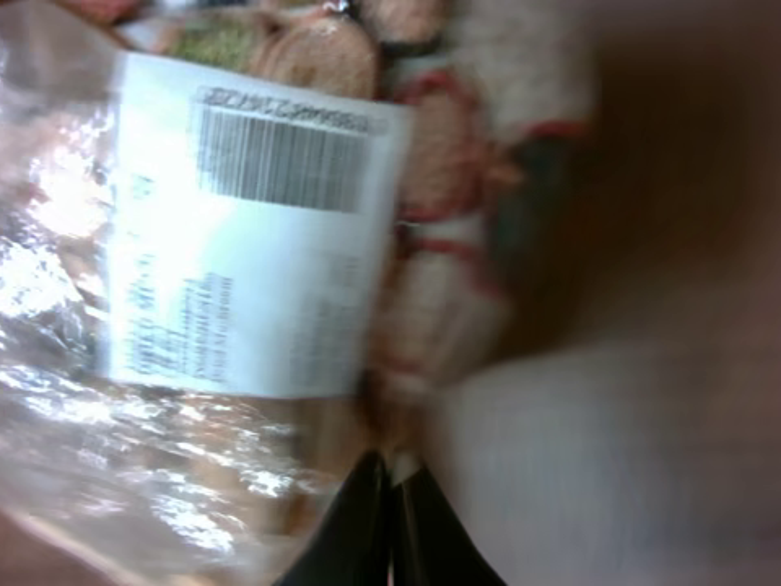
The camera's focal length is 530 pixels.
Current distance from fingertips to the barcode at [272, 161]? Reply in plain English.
The barcode at [272, 161] sits 59 millimeters from the gripper's fingertips.
